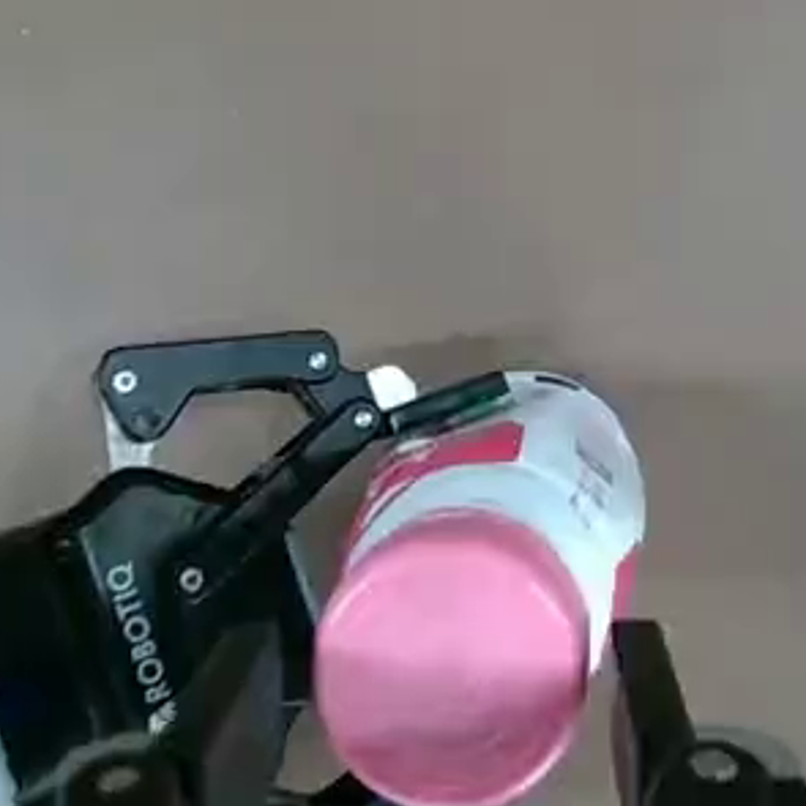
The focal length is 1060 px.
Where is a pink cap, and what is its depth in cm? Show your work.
Location: (454, 637)
Edge pixels: (318, 662), (586, 662)
Size in pixels = 586 - 318 = 268 px
Physical size: about 3.7 cm
Depth = focal length * physical size / size in pixels = 1060 * 3.7 / 268 = 14.6 cm
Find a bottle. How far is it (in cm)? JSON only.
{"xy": [484, 586], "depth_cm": 14.6}
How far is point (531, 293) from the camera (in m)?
0.35
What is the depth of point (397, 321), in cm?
34.9
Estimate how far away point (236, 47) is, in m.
0.35
